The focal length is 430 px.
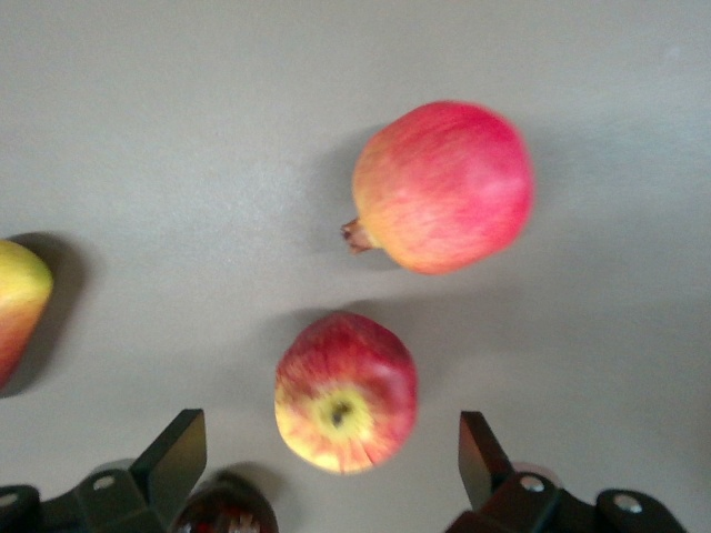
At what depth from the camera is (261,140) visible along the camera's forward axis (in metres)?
0.230

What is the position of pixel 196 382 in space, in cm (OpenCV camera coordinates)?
(-9.8, 6.7, 25.8)

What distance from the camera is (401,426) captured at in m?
0.192

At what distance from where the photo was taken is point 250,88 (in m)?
0.226

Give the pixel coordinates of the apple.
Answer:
(346, 392)

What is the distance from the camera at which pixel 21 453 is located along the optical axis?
272 millimetres

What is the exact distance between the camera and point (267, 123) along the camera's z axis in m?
0.229

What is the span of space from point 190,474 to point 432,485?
0.175 meters

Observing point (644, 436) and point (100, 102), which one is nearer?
point (100, 102)

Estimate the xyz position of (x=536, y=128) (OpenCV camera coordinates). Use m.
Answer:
(0.093, -0.075, 0.224)

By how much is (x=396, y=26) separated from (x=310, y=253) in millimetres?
126

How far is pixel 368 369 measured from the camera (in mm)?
188

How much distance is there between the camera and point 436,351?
9.80 inches

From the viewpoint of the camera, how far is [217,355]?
25.4 cm

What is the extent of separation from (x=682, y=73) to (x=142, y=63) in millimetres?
279

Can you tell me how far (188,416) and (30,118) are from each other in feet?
0.663

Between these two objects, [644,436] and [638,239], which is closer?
[638,239]

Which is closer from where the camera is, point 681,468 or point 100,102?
point 100,102
